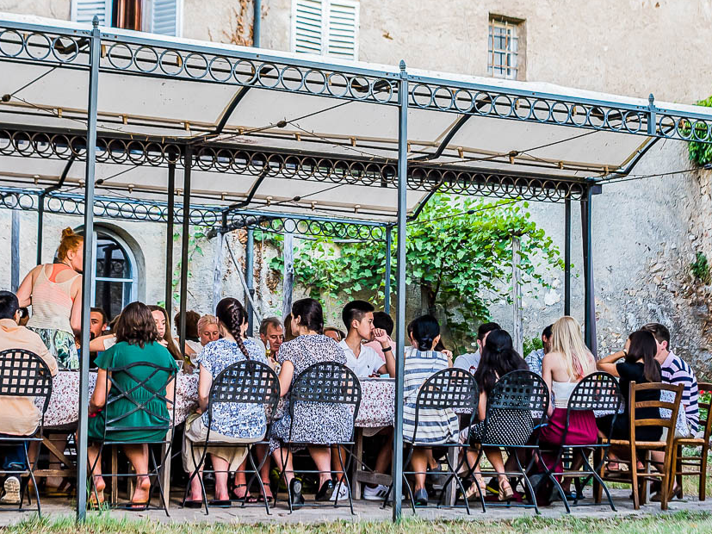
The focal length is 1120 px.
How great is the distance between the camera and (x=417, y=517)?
7.16m

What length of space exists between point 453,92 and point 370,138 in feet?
6.64

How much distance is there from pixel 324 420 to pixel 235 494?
2.76 ft

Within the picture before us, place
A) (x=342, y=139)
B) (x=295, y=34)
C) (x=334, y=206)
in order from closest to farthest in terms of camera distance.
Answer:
1. (x=342, y=139)
2. (x=334, y=206)
3. (x=295, y=34)

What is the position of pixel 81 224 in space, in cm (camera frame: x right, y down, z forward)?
(-389, -60, 1580)

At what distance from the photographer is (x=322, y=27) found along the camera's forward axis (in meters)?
16.6

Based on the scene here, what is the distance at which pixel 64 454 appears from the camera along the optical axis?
7380 mm

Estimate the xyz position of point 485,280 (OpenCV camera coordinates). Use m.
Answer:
(2.01, 0.21, 17.38)

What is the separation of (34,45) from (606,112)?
13.5 feet

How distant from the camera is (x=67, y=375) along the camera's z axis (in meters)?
6.96

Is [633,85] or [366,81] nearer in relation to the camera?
[366,81]

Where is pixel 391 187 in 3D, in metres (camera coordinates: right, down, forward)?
(0.38, -0.85, 11.94)

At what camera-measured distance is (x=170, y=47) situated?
6890 mm

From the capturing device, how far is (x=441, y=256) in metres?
17.0

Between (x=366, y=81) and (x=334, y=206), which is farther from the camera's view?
(x=334, y=206)

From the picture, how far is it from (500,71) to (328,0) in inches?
128

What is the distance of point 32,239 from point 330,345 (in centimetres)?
957

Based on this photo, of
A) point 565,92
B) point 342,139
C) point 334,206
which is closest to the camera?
point 565,92

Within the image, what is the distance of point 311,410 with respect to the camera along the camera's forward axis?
24.0 feet

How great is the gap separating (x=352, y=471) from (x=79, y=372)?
87.2 inches

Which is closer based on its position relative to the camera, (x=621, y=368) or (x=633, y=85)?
(x=621, y=368)

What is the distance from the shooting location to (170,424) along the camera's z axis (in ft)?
22.9

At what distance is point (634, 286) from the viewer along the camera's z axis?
17165 mm
